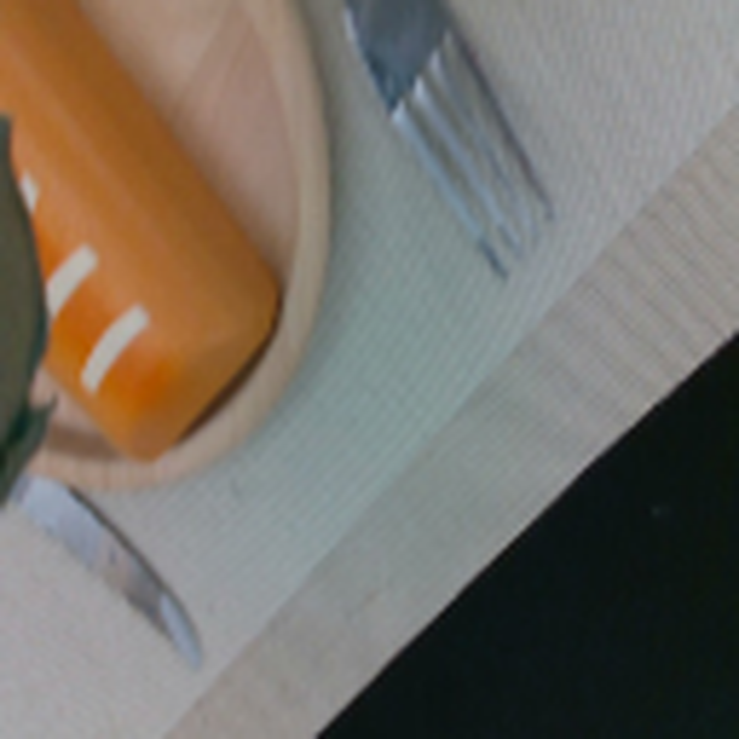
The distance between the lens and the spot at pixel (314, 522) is 10 inches.
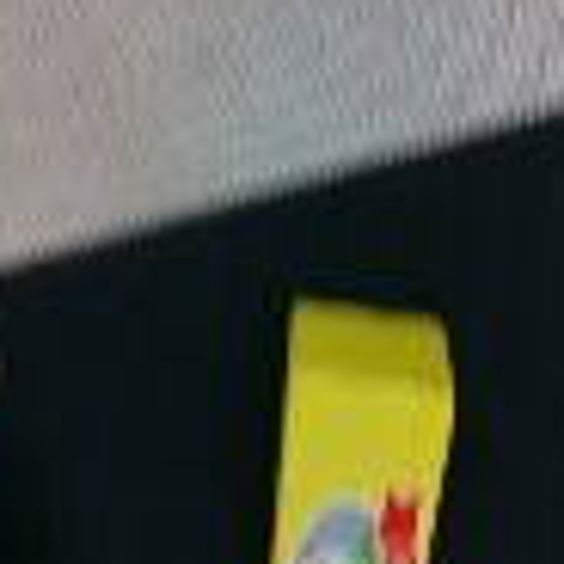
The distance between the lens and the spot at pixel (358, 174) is 6 inches.
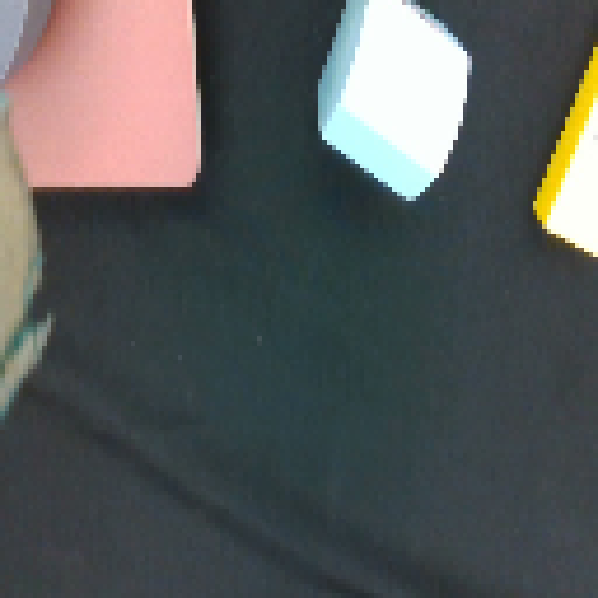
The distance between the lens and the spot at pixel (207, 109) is 12 inches.
